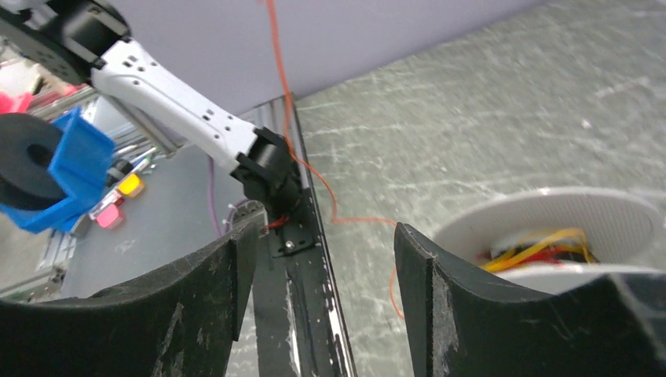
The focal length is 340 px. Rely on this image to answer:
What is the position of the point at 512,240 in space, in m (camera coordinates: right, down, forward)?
(0.160, 0.050, 0.312)

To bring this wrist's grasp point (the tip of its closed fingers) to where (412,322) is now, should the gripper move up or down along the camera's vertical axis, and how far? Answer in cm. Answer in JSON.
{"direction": "down", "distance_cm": 2.5}

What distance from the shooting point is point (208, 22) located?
0.621 metres

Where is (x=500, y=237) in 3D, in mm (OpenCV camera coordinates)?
(151, 47, 317)

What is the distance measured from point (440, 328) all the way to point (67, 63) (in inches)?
18.31

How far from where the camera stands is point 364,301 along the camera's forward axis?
45.7 cm

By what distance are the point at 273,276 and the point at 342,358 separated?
15.8 centimetres

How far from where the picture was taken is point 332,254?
511mm

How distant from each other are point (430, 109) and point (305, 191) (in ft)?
0.895

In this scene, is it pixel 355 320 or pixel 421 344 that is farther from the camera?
pixel 355 320

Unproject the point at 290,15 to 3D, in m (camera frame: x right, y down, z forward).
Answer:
(-0.092, -0.324, 0.640)

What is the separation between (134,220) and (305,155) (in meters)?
0.367

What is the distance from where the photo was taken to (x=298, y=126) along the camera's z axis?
0.703m

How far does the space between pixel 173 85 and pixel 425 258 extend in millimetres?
429

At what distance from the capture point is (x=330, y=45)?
70.1cm

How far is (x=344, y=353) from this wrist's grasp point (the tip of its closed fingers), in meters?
0.335

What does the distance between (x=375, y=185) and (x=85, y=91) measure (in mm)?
1030

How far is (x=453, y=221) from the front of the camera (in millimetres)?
310

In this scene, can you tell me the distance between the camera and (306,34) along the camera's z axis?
26.55 inches

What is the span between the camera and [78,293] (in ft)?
1.995

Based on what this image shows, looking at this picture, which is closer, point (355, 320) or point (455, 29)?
point (355, 320)

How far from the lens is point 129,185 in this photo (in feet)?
2.342

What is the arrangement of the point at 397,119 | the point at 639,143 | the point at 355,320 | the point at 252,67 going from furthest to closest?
the point at 252,67, the point at 397,119, the point at 639,143, the point at 355,320

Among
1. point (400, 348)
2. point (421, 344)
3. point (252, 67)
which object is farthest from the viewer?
point (252, 67)

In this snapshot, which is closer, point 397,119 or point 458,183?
point 458,183

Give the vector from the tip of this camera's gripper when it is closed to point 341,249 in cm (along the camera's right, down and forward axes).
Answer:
(0.9, 7.5, 36.3)

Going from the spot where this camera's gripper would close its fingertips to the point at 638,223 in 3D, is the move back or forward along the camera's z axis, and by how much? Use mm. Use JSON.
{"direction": "forward", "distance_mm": 129}
